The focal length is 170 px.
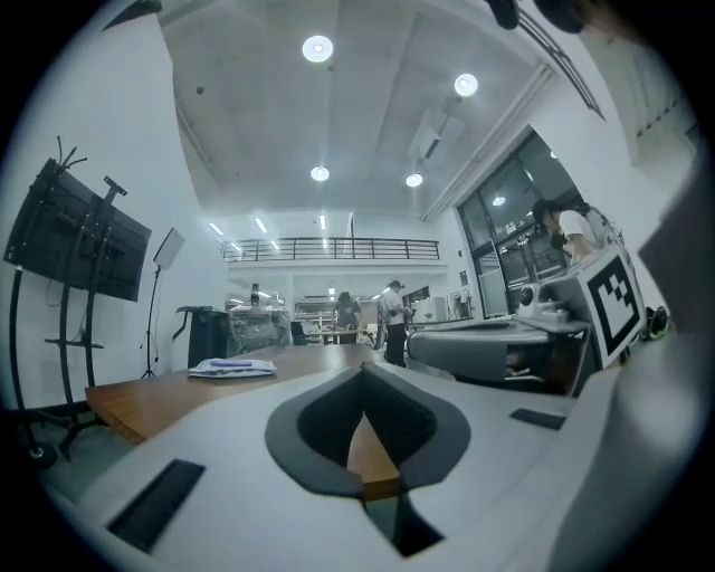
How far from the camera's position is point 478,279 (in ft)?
15.916

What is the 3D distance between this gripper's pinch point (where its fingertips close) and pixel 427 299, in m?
6.701

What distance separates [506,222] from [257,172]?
7.727m

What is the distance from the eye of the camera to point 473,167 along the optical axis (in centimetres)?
375.4

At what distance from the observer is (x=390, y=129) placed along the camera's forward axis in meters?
3.713

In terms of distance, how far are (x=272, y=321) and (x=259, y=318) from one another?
11.5 centimetres

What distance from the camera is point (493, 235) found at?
4.227m

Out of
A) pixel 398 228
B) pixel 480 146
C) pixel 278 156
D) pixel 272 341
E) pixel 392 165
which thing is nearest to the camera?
pixel 272 341

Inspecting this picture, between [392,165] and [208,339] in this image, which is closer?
[208,339]

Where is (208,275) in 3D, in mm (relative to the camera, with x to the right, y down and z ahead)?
(-2547, -150, 2277)

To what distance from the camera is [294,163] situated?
4424mm

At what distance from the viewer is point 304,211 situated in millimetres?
6144

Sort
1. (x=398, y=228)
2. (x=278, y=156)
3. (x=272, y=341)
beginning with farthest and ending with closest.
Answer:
(x=398, y=228) > (x=278, y=156) > (x=272, y=341)

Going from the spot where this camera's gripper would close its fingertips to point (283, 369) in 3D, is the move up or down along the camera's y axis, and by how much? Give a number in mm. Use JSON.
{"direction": "down", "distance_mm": 214}

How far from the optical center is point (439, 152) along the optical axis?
4181 mm

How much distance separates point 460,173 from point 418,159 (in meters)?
1.399

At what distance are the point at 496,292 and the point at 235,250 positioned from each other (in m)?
8.810

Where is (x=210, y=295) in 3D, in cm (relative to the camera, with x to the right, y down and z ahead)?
(-255.1, 19.2, 233.0)

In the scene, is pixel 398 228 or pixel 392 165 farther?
pixel 398 228

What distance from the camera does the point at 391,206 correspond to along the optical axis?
6384 millimetres

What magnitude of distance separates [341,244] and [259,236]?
162.95 inches

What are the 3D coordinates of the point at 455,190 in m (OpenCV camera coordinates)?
(3.203, -3.155, 4.790)

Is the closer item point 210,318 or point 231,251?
point 210,318

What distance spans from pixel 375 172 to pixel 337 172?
1273 millimetres

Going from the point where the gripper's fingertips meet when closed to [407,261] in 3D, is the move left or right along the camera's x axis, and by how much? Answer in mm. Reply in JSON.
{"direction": "right", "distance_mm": 1622}

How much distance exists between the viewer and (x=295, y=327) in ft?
7.952

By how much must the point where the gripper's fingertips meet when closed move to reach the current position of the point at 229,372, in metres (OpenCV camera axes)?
(-0.324, 0.162, 0.212)
